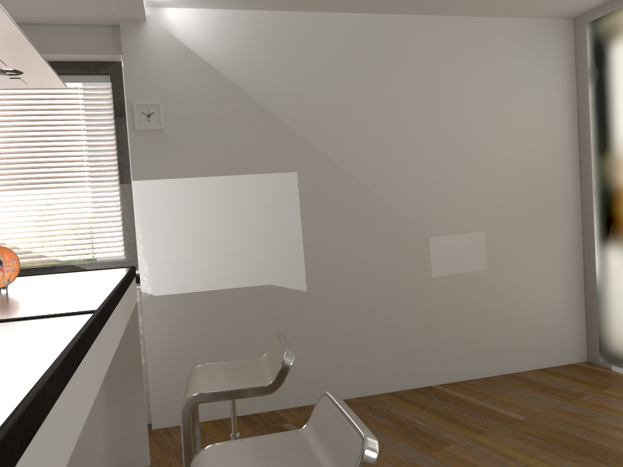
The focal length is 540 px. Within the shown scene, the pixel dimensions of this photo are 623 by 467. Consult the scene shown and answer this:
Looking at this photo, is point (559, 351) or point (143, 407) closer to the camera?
point (143, 407)

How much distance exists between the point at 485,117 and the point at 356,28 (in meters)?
1.19

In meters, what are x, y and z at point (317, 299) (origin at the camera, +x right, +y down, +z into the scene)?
(0.04, 0.47, 3.82)

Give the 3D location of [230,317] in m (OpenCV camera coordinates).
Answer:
(-0.55, 0.57, 3.67)

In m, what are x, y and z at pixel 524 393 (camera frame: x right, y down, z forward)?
(1.49, 1.12, 3.79)

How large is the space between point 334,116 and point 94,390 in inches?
110

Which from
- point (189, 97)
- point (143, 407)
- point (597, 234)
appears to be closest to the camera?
point (143, 407)

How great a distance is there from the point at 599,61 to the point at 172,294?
353 cm

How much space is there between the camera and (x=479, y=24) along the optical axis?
407cm

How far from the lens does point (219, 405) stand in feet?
12.0

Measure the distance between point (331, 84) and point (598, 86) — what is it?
203 centimetres

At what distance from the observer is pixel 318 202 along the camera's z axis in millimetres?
3800

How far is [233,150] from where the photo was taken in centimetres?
364

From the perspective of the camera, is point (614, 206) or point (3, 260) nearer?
point (3, 260)

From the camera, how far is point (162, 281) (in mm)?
3551

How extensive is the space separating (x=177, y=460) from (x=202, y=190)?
5.47 feet

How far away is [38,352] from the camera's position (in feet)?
3.68

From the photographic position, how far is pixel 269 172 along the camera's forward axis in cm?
371

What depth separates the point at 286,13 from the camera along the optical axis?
3.70 metres

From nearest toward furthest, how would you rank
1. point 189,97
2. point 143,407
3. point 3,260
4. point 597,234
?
point 3,260 < point 143,407 < point 189,97 < point 597,234

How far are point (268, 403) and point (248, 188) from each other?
1.50 metres

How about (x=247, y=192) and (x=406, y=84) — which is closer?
(x=247, y=192)

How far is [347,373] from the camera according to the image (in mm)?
3890
